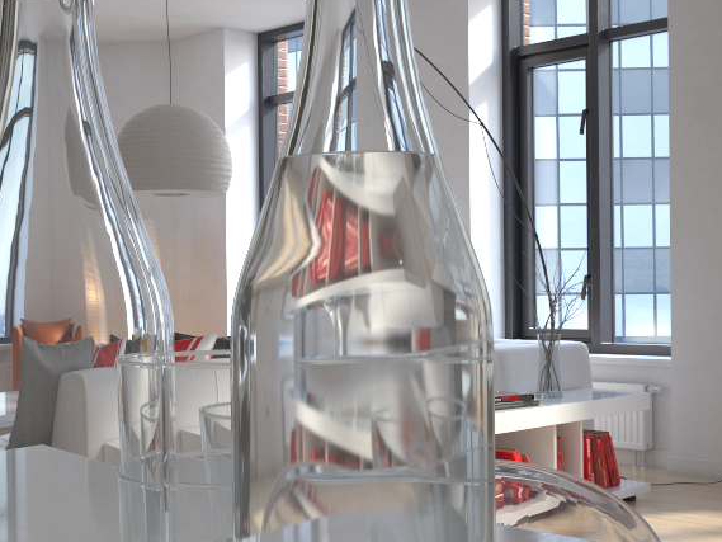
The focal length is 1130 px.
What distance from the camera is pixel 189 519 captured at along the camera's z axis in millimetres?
334

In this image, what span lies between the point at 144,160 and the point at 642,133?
307 centimetres

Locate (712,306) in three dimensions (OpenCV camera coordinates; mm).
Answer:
(1793, 184, 5899)

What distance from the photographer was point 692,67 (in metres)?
5.99

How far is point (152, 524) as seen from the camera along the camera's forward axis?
28cm

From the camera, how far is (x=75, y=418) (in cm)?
26

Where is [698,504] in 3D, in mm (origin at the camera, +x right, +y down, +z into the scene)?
(1525, 1059, 5194)

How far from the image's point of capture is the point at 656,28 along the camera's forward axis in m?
6.56

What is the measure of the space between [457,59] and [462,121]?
388 millimetres

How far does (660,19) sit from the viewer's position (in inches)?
258

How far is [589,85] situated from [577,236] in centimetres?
91

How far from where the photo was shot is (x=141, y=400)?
274mm

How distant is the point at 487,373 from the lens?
267mm

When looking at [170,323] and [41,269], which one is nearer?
[41,269]

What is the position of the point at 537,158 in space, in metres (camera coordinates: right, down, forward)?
(1.10, -0.71, 7.18)

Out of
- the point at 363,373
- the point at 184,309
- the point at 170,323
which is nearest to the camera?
the point at 363,373

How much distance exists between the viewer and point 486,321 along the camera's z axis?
268mm

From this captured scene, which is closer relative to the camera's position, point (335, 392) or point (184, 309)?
point (335, 392)

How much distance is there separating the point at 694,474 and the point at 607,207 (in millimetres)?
1686

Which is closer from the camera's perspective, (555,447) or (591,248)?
(555,447)

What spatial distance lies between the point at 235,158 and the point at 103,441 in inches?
332

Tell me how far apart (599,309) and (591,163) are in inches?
33.9

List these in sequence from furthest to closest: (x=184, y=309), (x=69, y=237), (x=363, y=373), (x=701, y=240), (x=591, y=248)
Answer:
(x=184, y=309)
(x=591, y=248)
(x=701, y=240)
(x=69, y=237)
(x=363, y=373)
